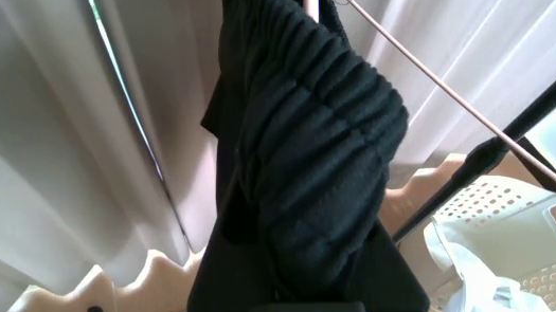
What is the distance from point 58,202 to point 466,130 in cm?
127.7

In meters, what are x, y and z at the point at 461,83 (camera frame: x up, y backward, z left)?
(0.196, -0.945, -0.490)

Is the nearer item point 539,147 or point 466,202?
point 466,202

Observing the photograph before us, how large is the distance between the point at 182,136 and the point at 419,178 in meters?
1.105

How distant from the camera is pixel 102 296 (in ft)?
3.631

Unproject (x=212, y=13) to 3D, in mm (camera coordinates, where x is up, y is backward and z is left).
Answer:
(215, -514, 99)

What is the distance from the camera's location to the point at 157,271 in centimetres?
117.7

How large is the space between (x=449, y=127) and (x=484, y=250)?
0.473m

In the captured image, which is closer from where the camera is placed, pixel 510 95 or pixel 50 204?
pixel 50 204

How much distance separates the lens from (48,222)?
770mm

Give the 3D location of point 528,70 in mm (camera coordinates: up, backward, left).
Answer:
(249, -1026, -725)

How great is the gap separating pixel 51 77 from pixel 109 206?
41.4 cm

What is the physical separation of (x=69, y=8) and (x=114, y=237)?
2.226ft

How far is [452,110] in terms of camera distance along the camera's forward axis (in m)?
1.068

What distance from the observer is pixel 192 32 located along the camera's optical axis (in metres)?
0.529

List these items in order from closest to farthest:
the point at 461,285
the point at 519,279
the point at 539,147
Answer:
1. the point at 461,285
2. the point at 519,279
3. the point at 539,147

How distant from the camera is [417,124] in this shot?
42.08 inches

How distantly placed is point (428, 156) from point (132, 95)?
3.568ft

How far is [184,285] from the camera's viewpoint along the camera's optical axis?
1159 mm

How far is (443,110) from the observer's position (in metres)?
1.046

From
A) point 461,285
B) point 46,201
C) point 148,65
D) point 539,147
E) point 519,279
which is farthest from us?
point 539,147

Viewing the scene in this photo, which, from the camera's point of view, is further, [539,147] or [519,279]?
[539,147]

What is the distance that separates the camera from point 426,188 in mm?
1452
